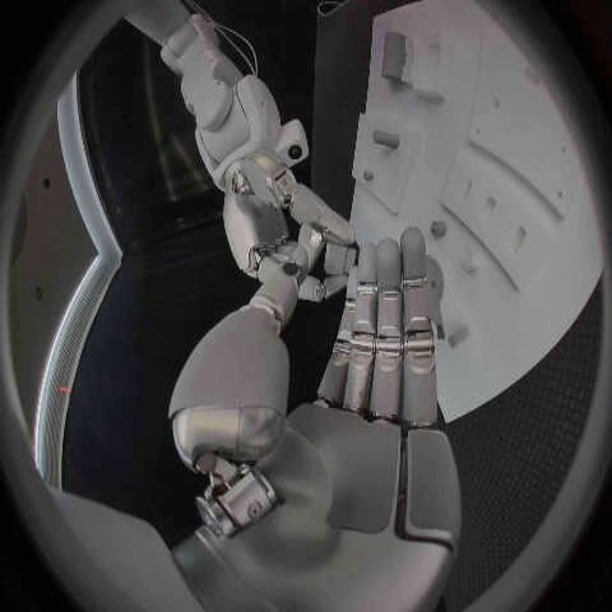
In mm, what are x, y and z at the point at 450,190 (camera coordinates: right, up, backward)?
(142, 94, -125)

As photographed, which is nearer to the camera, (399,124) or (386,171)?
(399,124)

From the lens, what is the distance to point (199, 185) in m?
1.046

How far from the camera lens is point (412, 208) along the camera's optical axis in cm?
19.5

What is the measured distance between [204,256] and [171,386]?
0.722 meters

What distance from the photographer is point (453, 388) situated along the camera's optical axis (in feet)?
0.490

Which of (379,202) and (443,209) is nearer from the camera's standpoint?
(443,209)

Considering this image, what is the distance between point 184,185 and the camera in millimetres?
1000

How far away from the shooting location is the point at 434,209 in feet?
0.534

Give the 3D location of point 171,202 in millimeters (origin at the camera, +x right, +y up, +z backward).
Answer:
(-1079, 663, -1022)

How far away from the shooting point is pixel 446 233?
0.480ft

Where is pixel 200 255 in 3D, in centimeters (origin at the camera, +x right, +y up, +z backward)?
(-75.2, 28.9, -106.0)

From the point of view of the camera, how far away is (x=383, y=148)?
0.205 m

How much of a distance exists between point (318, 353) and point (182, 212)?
53.11 inches

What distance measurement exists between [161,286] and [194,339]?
0.512 metres

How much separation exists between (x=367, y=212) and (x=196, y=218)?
1.421m

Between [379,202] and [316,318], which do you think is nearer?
[379,202]

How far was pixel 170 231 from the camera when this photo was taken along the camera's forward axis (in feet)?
3.745

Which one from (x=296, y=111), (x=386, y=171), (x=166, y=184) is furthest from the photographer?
(x=166, y=184)

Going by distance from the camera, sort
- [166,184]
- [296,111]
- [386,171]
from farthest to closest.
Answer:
[166,184] → [296,111] → [386,171]

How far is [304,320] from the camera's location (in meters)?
0.831

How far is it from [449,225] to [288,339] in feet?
2.287

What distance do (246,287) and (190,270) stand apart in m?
0.447
